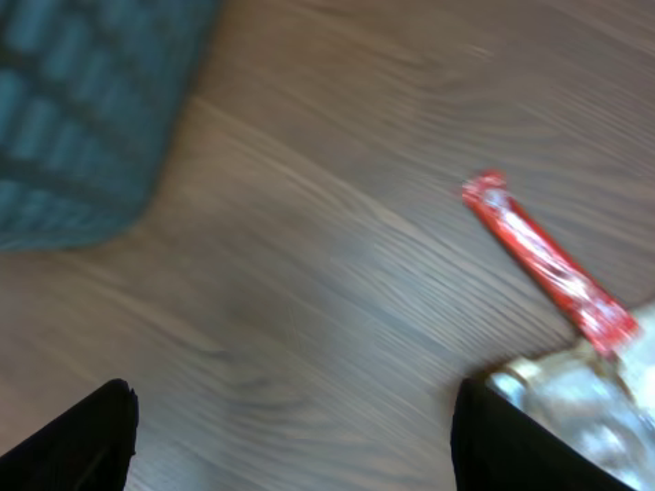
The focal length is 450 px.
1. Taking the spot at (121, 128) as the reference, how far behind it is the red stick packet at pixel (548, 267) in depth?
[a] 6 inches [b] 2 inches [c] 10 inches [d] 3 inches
d
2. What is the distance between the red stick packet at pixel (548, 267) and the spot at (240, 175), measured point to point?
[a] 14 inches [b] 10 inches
b
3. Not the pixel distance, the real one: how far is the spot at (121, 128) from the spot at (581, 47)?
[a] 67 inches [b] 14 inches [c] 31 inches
b
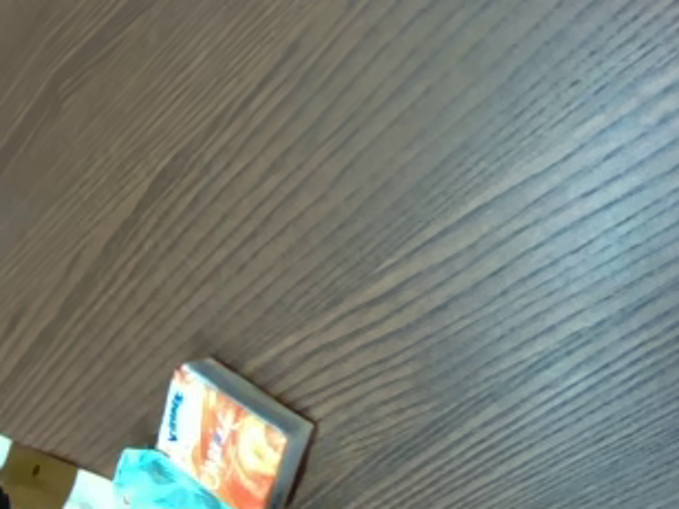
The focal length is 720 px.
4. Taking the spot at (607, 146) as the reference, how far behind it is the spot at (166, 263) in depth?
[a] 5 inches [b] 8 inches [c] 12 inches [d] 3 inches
a
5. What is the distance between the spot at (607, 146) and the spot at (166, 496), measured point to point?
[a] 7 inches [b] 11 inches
b
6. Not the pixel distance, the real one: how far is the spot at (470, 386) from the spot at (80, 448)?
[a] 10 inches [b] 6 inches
a
